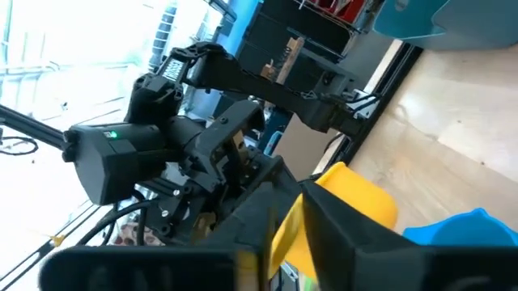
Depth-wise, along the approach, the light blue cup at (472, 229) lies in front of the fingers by 3.9 in.
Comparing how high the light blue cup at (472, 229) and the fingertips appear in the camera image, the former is lower.
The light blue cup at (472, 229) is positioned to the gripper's right.
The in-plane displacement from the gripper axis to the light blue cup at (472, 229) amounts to 7.2 in right and 3.9 in down.
